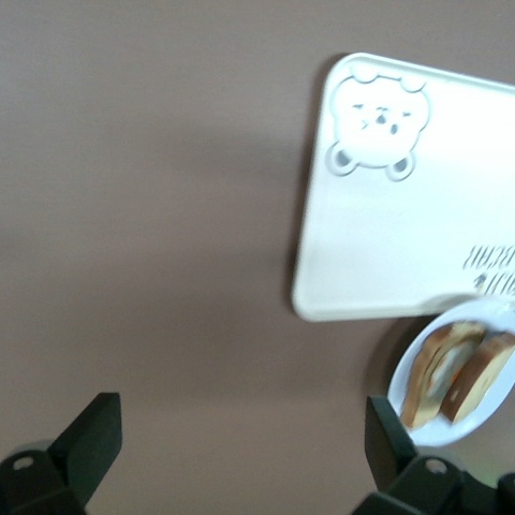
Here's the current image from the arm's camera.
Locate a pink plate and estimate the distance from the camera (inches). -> no pink plate visible
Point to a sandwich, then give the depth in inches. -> <460, 376>, 19.9in
